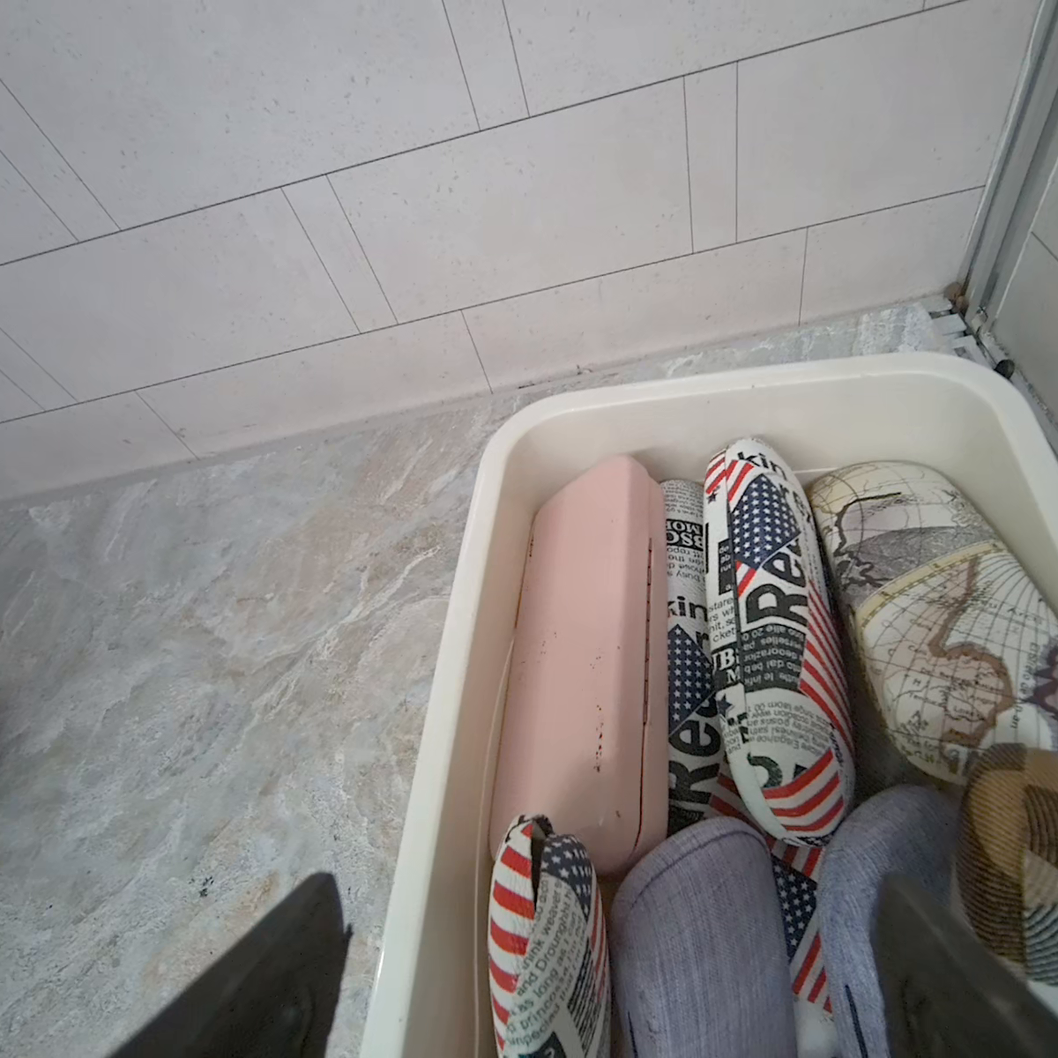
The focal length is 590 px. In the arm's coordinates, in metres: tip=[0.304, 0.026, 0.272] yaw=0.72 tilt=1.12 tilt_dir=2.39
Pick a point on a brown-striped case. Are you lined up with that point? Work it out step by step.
Brown-striped case: at (1033, 860)
Spot straight below the gripper: (668, 963)
Gap right in the picture: about 0.090 m
Gap up in the picture: about 0.014 m
Picture right, in the arm's axes = (cos(yaw), sin(yaw)) = (cos(0.72), sin(0.72)) = (0.752, 0.659)
Picture up, in the arm's axes = (-sin(yaw), cos(yaw)) = (-0.659, 0.752)
Move = gap right * picture right + gap up * picture up = 0.090 * (0.752, 0.659) + 0.014 * (-0.659, 0.752) = (0.058, 0.070) m
New position = tip + move = (0.304, 0.026) + (0.058, 0.070) = (0.362, 0.096) m
Distance to move = sqrt(0.058^2 + 0.070^2) = 0.091 m
Lined up (within 0.02 m)? 0.091 >= 0.02, so no
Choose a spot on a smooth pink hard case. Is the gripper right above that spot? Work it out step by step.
Smooth pink hard case: at (594, 661)
Spot straight below the gripper: (668, 963)
Gap right in the picture: about -0.021 m
Gap up in the picture: about 0.087 m
Picture right, in the arm's axes = (cos(yaw), sin(yaw)) = (cos(0.72), sin(0.72)) = (0.752, 0.659)
Picture up, in the arm's axes = (-sin(yaw), cos(yaw)) = (-0.659, 0.752)
Move = gap right * picture right + gap up * picture up = -0.021 * (0.752, 0.659) + 0.087 * (-0.659, 0.752) = (-0.073, 0.052) m
New position = tip + move = (0.304, 0.026) + (-0.073, 0.052) = (0.231, 0.078) m
Distance to move = sqrt((-0.073)^2 + 0.052^2) = 0.090 m
Lined up (within 0.02 m)? 0.090 >= 0.02, so no
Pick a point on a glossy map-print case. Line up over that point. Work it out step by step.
Glossy map-print case: at (959, 614)
Spot straight below the gripper: (668, 963)
Gap right in the picture: about 0.106 m
Gap up in the picture: about 0.091 m
Picture right, in the arm's axes = (cos(yaw), sin(yaw)) = (cos(0.72), sin(0.72)) = (0.752, 0.659)
Picture up, in the arm's axes = (-sin(yaw), cos(yaw)) = (-0.659, 0.752)
Move = gap right * picture right + gap up * picture up = 0.106 * (0.752, 0.659) + 0.091 * (-0.659, 0.752) = (0.020, 0.138) m
New position = tip + move = (0.304, 0.026) + (0.020, 0.138) = (0.324, 0.164) m
Distance to move = sqrt(0.020^2 + 0.138^2) = 0.139 m
Lined up already (within 0.02 m)? 0.139 >= 0.02, so no
